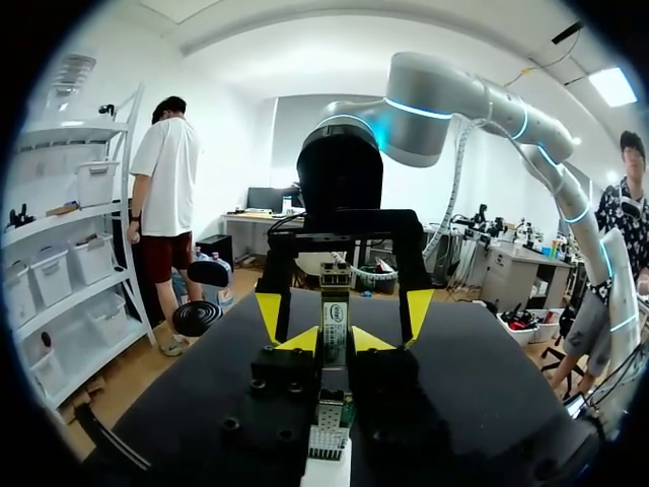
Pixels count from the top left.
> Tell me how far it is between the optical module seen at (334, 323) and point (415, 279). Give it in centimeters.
7
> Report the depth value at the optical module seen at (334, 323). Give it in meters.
0.11
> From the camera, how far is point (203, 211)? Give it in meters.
2.17
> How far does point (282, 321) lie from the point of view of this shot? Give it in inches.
6
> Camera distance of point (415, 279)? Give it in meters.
0.14
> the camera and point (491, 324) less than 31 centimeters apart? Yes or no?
no
